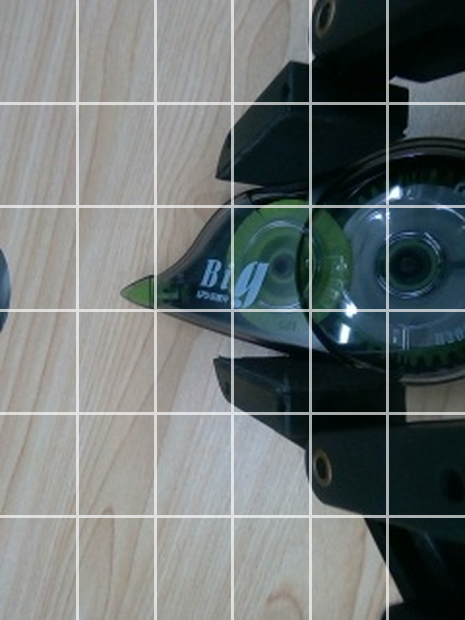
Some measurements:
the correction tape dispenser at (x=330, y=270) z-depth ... 0.080 m.
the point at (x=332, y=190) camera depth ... 0.082 m.
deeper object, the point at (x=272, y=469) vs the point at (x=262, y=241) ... The point at (x=272, y=469).
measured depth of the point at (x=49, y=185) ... 0.158 m.
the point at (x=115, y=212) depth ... 0.141 m.
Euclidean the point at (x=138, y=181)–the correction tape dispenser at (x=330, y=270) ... 0.082 m.
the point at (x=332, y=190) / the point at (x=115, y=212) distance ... 0.084 m.
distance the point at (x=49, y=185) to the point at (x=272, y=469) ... 0.128 m.
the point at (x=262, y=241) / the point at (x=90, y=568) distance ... 0.135 m.
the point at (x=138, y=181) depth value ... 0.136 m.
